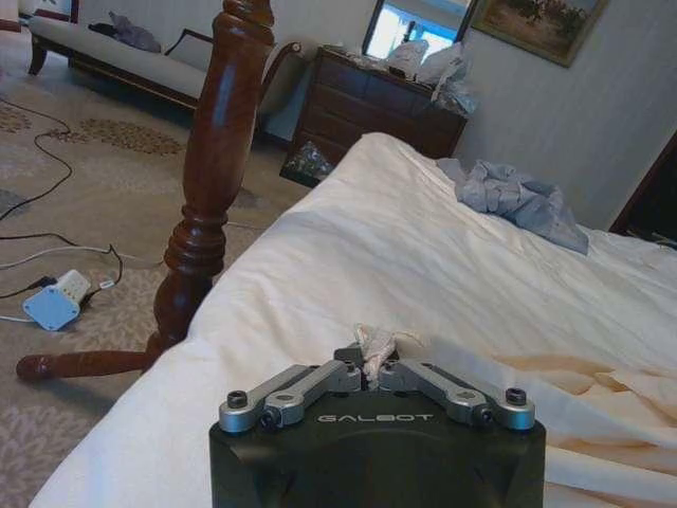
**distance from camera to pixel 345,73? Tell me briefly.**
Close to 292 centimetres.

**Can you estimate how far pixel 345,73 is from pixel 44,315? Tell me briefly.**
roughly 250 centimetres

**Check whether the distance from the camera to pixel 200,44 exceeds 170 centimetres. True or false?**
true

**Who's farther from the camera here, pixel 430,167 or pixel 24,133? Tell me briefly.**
Pixel 24,133, by depth.

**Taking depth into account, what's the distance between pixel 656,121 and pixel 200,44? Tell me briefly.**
Roughly 365 centimetres.

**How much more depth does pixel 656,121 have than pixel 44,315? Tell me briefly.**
Looks like 217 centimetres.

